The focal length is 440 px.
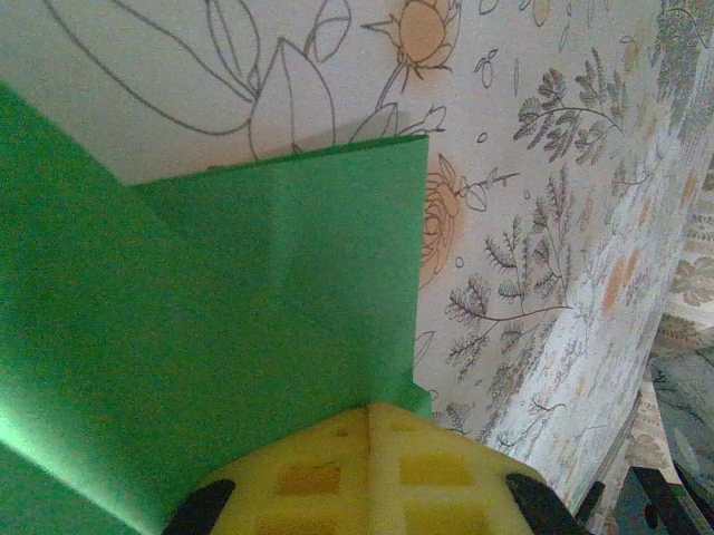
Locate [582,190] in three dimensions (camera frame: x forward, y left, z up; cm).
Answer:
(16.7, -8.6, 3.0)

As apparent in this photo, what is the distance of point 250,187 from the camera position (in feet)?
0.193

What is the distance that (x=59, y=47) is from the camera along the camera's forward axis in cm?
4.0

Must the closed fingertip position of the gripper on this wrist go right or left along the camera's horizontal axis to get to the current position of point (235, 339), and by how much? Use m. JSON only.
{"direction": "left", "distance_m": 0.021}

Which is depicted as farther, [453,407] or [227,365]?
[453,407]

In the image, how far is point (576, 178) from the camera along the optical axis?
0.158m

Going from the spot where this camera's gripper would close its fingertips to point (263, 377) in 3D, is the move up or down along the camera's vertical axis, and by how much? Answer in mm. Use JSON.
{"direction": "up", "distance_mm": 16}

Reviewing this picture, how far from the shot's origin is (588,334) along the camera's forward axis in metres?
0.247

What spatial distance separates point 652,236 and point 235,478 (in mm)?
353

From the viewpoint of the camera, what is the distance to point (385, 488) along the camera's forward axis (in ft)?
0.198

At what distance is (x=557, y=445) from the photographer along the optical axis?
26.7 centimetres

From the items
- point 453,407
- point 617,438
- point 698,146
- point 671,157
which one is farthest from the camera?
point 617,438

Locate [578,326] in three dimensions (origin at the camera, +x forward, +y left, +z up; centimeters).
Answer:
(22.3, -11.2, -3.0)

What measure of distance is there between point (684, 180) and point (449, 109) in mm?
389

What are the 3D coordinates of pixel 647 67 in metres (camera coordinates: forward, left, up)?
(0.189, -0.126, 0.088)

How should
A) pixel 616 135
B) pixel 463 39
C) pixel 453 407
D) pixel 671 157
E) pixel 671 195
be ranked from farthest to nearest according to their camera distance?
pixel 671 195 > pixel 671 157 > pixel 616 135 > pixel 453 407 > pixel 463 39

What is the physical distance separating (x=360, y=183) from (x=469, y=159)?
1.44 inches

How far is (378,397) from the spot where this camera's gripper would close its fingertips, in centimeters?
0.7

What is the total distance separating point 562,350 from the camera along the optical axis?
8.35 inches

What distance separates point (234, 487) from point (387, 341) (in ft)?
0.139

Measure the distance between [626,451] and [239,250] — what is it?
31.65 inches

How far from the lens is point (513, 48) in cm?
10.0

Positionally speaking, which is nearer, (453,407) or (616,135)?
(453,407)

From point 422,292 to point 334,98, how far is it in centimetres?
4.9

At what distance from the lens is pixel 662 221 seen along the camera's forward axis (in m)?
0.338

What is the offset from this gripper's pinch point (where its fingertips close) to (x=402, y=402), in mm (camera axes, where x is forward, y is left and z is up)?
(8, -8, 3)

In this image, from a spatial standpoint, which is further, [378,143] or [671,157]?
[671,157]
